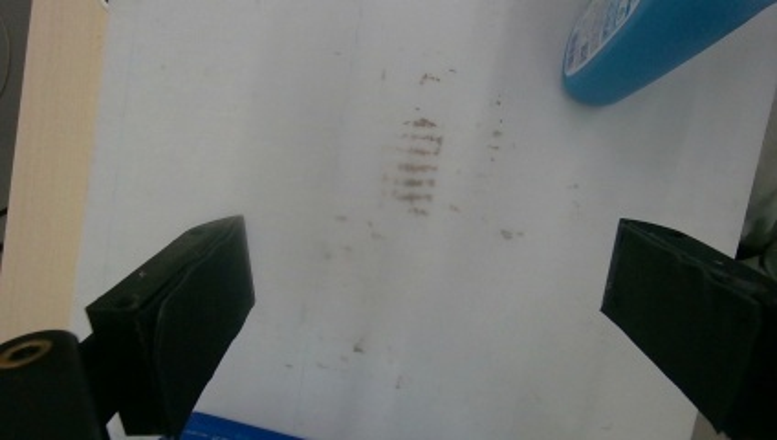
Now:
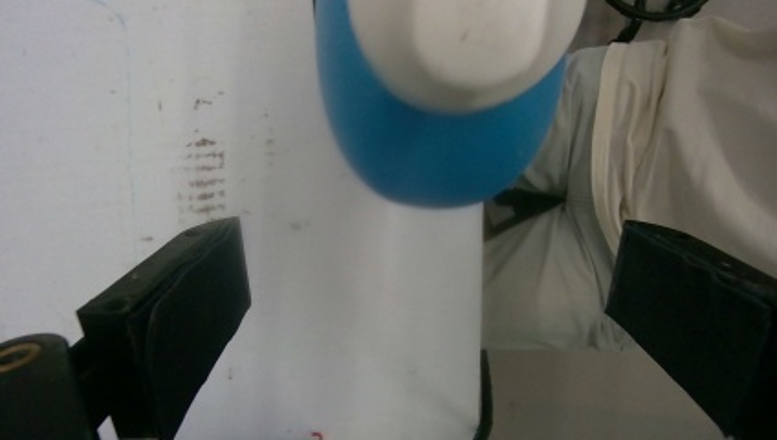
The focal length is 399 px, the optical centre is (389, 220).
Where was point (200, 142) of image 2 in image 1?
[419, 121]
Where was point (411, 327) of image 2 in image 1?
[618, 376]
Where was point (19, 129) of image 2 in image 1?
[237, 81]
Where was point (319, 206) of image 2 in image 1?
[539, 216]
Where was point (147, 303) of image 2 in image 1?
on the gripper
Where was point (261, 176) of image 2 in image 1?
[479, 171]
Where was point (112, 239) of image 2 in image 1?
[306, 212]
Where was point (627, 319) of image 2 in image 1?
on the gripper
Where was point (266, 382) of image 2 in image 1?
[438, 401]
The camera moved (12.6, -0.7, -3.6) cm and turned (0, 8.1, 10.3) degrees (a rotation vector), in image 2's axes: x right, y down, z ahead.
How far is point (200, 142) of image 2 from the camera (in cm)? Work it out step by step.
In image 1: (419, 121)
Lens distortion: small
Without the rotation = (419, 121) rotated by (0, -8.1, -10.3) degrees = (345, 122)
Disparity in x = 345 - 200 = 145 px
Pixels from centre = 345 - 389 = -44 px
Depth = (focal length · move right - pixels from centre · move ahead) / disparity = (399 · 12.6 - (-44) · (-3.6)) / 145 = (5027.4 - 158.4) / 145 = 4869 / 145 = 33.6 cm
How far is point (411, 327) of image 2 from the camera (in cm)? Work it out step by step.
In image 1: (618, 376)
Lens distortion: small
Without the rotation = (618, 376) rotated by (0, -8.1, -10.3) degrees = (570, 329)
Disparity in x = 570 - 411 = 159 px
Pixels from centre = 570 - 389 = 181 px
Depth = (focal length · move right - pixels from centre · move ahead) / disparity = (399 · 12.6 - 181 · (-3.6)) / 159 = (5027.4 - (-651.6)) / 159 = 5679 / 159 = 35.7 cm
